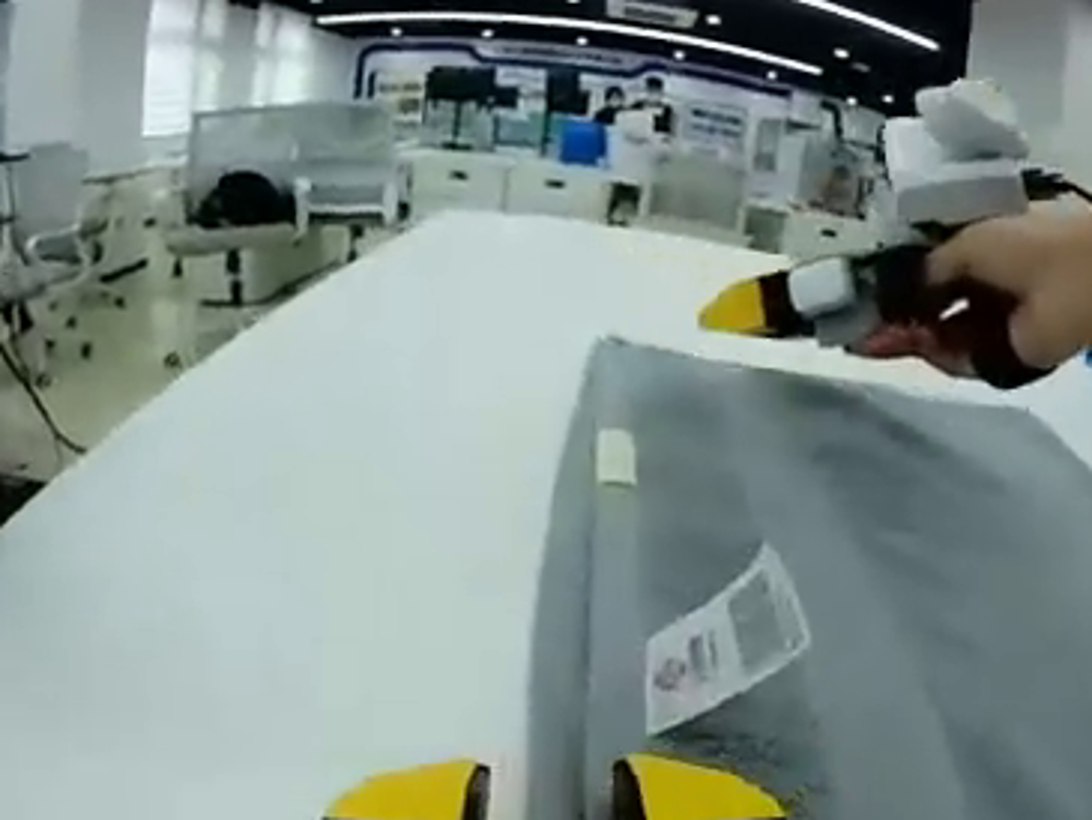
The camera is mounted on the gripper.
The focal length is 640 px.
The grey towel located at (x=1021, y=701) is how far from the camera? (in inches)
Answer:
Maybe 6.2 inches.
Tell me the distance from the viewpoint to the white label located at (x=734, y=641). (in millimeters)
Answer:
I'd say 141 millimeters.
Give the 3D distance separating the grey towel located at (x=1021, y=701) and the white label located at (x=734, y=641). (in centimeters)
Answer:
Straight line: 11.1 centimeters.
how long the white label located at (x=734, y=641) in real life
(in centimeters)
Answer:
It's about 4.5 centimeters long.
